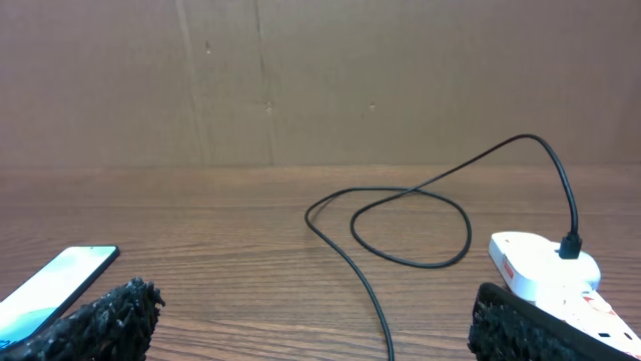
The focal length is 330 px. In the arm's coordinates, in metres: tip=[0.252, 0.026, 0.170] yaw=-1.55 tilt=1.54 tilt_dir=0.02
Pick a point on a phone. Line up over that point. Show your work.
Phone: pixel (41, 300)
Where the gripper would land: below the image
Gap right in the image ≈ -0.304 m
Gap up in the image ≈ 0.176 m
Image right, in the arm's axes = (cos(yaw), sin(yaw)) = (cos(-1.55), sin(-1.55)) = (0.021, -1.000)
Image up, in the arm's axes = (-sin(yaw), cos(yaw)) = (1.000, 0.021)
Move = gap right · image right + gap up · image up = -0.304 · (0.021, -1.000) + 0.176 · (1.000, 0.021) = (0.170, 0.308) m
New position = tip + move = (0.252, 0.026) + (0.170, 0.308) = (0.422, 0.334) m
Distance to move = √(0.170² + 0.308²) = 0.352 m
Lined up already (within 0.02 m)? 0.352 ≥ 0.02, so no
